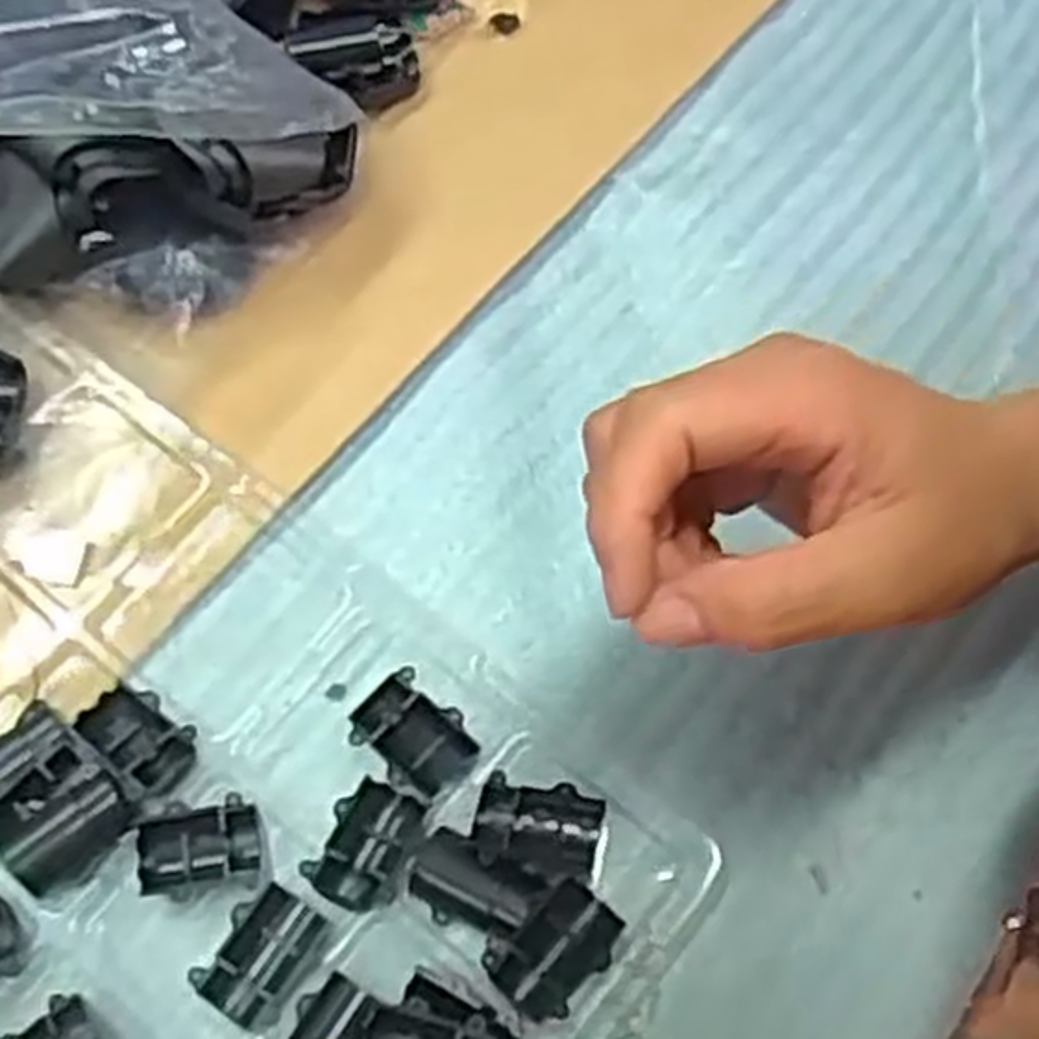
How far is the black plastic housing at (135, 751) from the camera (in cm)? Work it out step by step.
Opposite edges: (103, 692), (183, 787)
Actual size ≈ 3.9 cm
Apparent size = sqrt((183 - 103)^2 + (787 - 692)^2) = 124 px
Focal length ≈ 1340 px
Depth = focal length * actual size / apparent size = 1340 * 3.9 / 124 = 42.1 cm
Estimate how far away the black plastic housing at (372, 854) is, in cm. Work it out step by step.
Opposite edges: (398, 787), (338, 907)
Actual size ≈ 4.0 cm
Apparent size = sqrt((398 - 338)^2 + (907 - 787)^2) = 134 px
Depth = focal length * actual size / apparent size = 1340 * 4.0 / 134 = 40.0 cm
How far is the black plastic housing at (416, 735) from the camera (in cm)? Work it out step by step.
Opposite edges: (370, 692), (463, 782)
Actual size ≈ 4.1 cm
Apparent size = sqrt((463 - 370)^2 + (782 - 692)^2) = 129 px
Depth = focal length * actual size / apparent size = 1340 * 4.1 / 129 = 42.6 cm
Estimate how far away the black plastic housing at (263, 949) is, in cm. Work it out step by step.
Opposite edges: (309, 901), (220, 1014)
Actual size ≈ 4.3 cm
Apparent size = sqrt((309 - 220)^2 + (1014 - 901)^2) = 144 px
Depth = focal length * actual size / apparent size = 1340 * 4.3 / 144 = 40.0 cm
